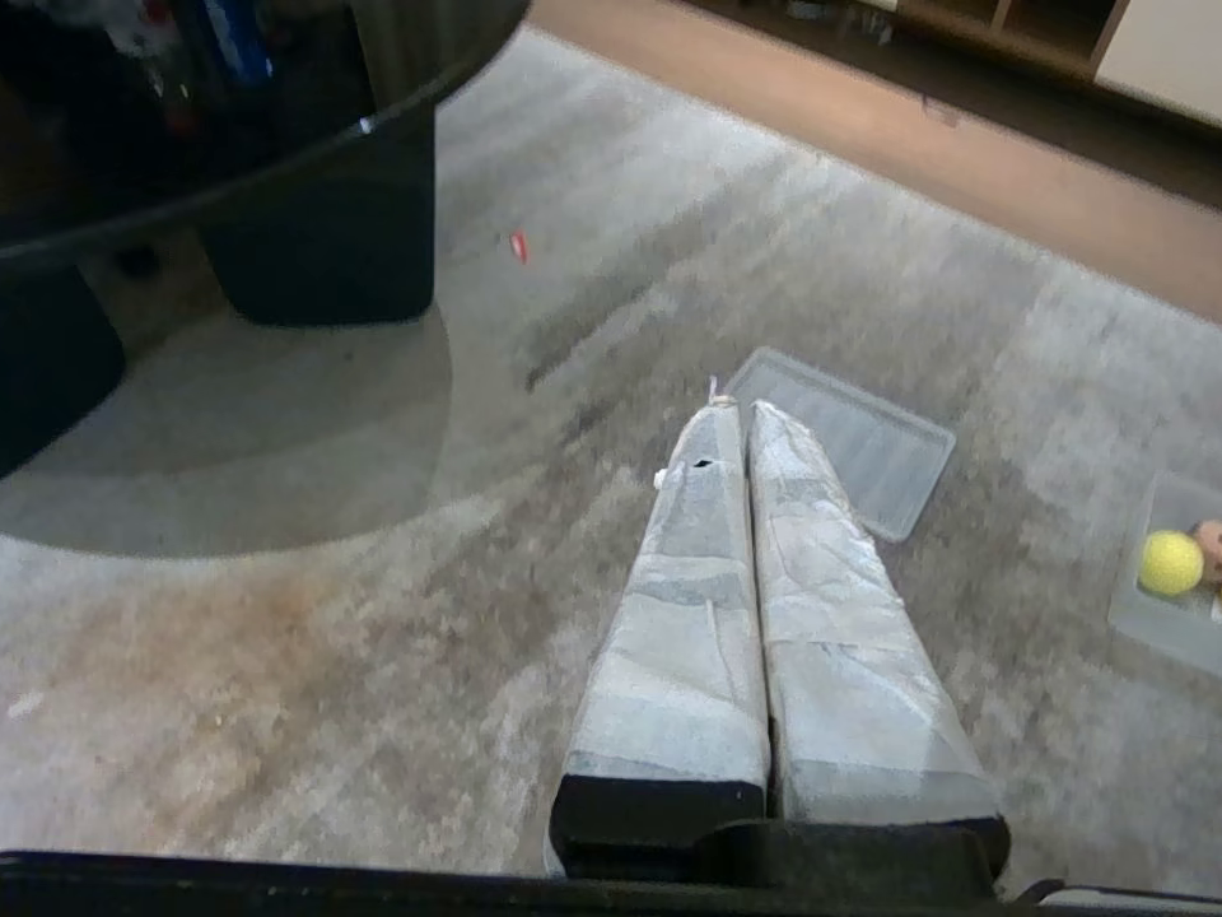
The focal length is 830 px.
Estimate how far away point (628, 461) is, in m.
0.92
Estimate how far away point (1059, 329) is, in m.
1.12
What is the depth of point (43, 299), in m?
0.81
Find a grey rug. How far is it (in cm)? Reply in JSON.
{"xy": [224, 647], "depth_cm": 75.8}
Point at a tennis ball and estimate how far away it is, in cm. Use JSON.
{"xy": [1175, 562], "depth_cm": 81.6}
